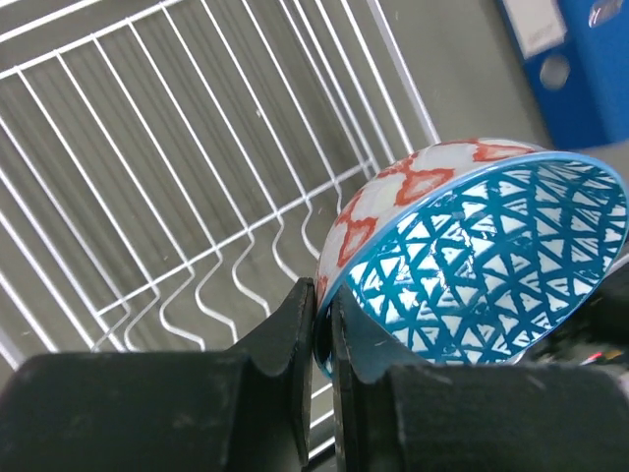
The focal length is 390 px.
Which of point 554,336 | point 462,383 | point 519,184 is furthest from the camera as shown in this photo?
point 554,336

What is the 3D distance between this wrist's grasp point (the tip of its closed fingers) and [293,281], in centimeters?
23.0

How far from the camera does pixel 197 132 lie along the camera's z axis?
34.1cm

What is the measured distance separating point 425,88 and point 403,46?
0.152 feet

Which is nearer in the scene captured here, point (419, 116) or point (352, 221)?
point (352, 221)

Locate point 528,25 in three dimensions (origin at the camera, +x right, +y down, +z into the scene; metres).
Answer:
(0.205, -0.208, 0.373)

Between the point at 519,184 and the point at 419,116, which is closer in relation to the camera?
the point at 519,184

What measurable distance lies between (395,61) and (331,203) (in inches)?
6.08

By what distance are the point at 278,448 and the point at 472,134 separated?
407 mm

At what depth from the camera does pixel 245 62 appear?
13.57 inches

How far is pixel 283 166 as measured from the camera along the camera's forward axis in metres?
0.362

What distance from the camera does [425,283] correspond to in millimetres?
183

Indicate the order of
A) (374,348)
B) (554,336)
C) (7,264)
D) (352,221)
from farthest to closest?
(554,336) → (7,264) → (352,221) → (374,348)

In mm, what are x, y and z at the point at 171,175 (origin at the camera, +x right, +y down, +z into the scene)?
(-131, -54, 339)

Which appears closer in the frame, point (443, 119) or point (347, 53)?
point (347, 53)

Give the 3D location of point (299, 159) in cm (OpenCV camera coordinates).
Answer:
(-1.9, -7.3, 36.6)

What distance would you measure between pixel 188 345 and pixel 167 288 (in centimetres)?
5.7

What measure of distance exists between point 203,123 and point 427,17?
24.6 centimetres

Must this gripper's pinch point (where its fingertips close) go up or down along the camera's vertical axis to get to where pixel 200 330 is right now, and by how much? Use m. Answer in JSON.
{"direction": "down", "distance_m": 0.069}

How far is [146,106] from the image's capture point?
32.9 centimetres

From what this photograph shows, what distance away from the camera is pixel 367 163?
382 millimetres

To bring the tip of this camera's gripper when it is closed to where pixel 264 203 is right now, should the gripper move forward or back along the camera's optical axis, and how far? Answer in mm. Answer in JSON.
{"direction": "forward", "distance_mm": 212}

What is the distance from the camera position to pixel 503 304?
0.565ft

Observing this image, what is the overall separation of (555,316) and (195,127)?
1.003 ft

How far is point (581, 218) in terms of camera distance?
14.1 cm

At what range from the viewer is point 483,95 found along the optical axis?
1.331 ft

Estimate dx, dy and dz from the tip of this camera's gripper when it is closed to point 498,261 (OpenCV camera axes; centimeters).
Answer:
(8.0, -0.8, 2.4)
